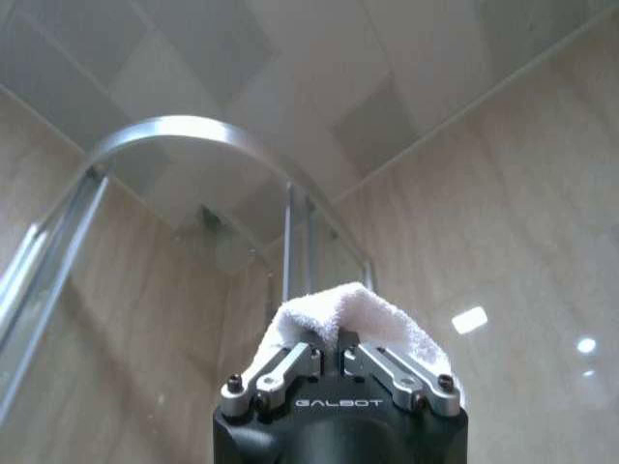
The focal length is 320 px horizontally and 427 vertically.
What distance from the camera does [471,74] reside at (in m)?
1.188

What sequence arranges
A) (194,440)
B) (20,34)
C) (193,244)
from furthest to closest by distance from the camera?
(193,244) > (194,440) > (20,34)

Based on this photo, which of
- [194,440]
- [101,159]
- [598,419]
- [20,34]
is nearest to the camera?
[598,419]

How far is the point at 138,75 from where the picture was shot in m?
1.142

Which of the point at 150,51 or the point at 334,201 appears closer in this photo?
the point at 150,51

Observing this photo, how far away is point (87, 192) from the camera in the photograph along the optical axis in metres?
0.935

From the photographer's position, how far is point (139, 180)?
1390mm

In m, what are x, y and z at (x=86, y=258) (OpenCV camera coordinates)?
(-0.876, 0.063, 1.204)

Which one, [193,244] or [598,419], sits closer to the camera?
[598,419]

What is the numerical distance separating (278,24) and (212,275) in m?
1.019

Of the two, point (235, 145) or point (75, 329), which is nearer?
point (235, 145)

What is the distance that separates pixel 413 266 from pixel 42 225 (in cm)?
130.8

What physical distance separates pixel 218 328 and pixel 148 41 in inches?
39.59

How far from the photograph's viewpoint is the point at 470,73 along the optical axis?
3.887 feet

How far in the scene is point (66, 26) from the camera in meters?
1.039

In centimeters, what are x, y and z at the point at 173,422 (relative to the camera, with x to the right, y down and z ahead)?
(-56.7, 56.6, 126.6)

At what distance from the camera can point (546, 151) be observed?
101.3cm

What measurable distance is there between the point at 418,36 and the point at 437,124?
30.2cm

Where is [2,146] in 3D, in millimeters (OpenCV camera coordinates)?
(-1075, -234, 1081)

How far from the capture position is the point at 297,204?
100.4 centimetres

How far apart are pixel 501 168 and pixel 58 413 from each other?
1571 millimetres

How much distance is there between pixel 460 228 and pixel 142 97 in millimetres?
1221

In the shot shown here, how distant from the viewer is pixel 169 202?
57.68 inches
